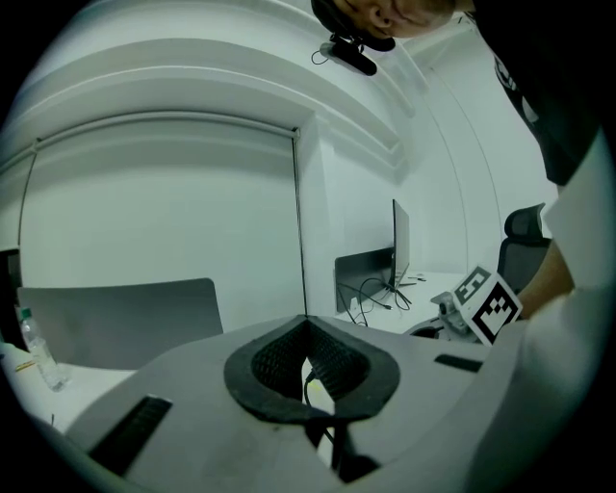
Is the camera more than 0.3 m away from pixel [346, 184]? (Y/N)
Y
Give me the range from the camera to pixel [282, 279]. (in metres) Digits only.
0.731
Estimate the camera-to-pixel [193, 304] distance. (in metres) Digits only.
0.296
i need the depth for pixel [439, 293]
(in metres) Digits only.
0.525
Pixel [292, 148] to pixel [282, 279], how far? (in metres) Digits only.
0.726
